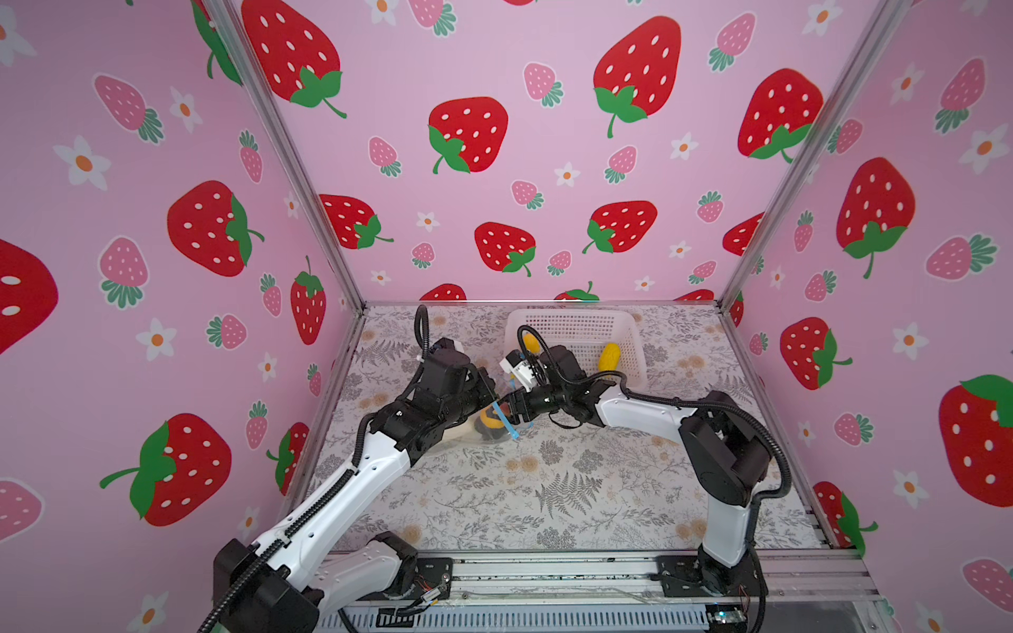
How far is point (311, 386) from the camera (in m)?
1.014
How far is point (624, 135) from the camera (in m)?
0.887
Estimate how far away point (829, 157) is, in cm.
86.4
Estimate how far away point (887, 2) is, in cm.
69.3
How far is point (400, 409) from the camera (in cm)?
54.8
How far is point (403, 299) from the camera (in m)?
1.278
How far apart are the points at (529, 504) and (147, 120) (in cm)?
93.7
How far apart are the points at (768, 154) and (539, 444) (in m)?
0.887
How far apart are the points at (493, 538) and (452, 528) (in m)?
0.091
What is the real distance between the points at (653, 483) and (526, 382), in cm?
38.2
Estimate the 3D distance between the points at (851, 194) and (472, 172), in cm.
82.5
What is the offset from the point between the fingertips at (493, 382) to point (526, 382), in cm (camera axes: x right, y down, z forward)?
6.8, 0.2, 2.0
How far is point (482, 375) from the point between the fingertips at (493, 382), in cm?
11.2
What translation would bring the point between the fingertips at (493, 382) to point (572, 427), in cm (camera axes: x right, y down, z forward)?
16.2, 9.2, 0.8
